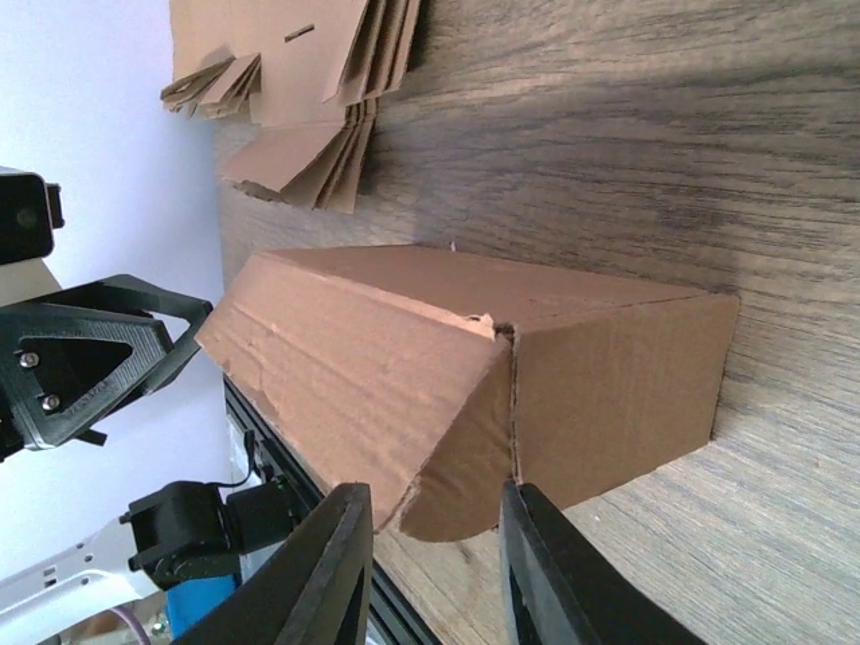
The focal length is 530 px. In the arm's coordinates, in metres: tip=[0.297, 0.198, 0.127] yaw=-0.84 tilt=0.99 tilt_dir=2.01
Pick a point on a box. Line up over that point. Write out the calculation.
Box: at (427, 375)
Spot straight below the gripper: (750, 392)
Error right in the picture ≈ -0.023 m
Error up in the picture ≈ 0.018 m
Picture right, in the arm's axes = (cos(yaw), sin(yaw)) = (cos(-0.84), sin(-0.84)) = (0.667, -0.745)
Picture up, in the arm's axes = (-sin(yaw), cos(yaw)) = (0.745, 0.667)
Move = error right * picture right + error up * picture up = -0.023 * (0.667, -0.745) + 0.018 * (0.745, 0.667) = (-0.002, 0.029) m
Goal = tip + move = (0.297, 0.198) + (-0.002, 0.029) = (0.295, 0.227) m
Distance to move = sqrt((-0.002)^2 + 0.029^2) = 0.029 m
Already lined up (within 0.02 m)? 0.029 >= 0.02, so no
